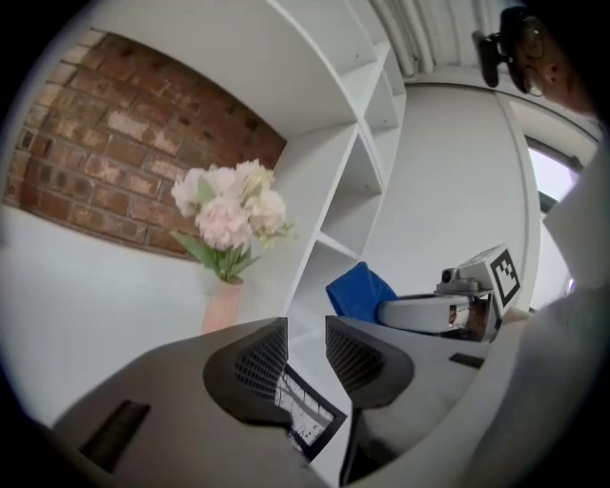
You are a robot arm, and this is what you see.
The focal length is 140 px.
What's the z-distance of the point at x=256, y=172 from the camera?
6 inches

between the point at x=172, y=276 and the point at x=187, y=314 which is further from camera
The point at x=172, y=276

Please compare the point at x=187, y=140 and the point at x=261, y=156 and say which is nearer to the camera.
The point at x=187, y=140

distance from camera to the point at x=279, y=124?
13 inches

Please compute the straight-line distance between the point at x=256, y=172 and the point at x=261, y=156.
13 inches

